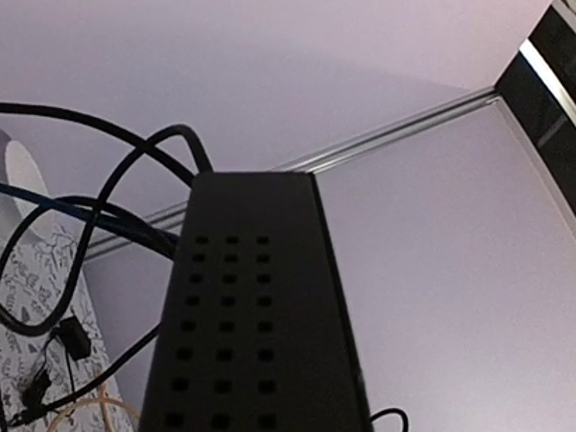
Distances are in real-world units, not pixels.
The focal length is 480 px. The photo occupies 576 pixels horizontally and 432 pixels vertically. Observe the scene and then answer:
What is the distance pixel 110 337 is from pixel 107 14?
23.49 inches

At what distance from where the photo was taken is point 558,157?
242.5 cm

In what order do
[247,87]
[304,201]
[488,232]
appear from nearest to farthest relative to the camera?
[304,201], [247,87], [488,232]

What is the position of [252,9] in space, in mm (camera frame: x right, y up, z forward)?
(-36, 224, 484)

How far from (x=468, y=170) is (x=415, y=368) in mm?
423

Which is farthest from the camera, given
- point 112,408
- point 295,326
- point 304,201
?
point 112,408

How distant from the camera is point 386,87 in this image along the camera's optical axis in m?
0.766

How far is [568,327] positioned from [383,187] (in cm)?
49.2

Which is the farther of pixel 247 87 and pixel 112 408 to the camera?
pixel 112 408

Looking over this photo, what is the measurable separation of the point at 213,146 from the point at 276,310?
664 millimetres

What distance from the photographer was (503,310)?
0.866m

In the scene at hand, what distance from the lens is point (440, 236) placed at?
0.911 metres

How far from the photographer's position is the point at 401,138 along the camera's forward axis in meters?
0.968

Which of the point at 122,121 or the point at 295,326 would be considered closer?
the point at 295,326

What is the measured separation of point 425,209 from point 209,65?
55.9cm

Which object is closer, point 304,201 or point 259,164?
point 304,201

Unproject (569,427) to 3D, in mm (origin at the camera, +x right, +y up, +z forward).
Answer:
(564, -427, 782)

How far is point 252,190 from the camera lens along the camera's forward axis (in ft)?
0.318

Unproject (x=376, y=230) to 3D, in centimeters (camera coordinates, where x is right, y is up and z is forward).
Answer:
(16.9, -2.9, 90.7)

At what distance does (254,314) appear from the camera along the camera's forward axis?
6.9cm

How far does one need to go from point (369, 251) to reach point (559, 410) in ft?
1.684

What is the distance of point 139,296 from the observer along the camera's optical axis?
0.839 m

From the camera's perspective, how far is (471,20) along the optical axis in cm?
66.2
